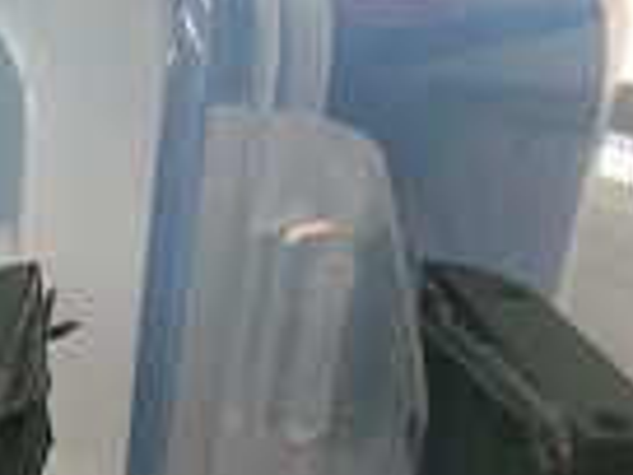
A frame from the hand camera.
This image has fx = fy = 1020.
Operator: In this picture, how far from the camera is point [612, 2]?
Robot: 117 mm
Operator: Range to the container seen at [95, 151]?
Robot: 96 mm
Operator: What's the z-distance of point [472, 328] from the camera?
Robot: 90 mm
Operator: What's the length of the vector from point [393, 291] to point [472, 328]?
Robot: 10 mm
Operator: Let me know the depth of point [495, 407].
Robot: 84 mm
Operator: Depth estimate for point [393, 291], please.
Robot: 98 mm
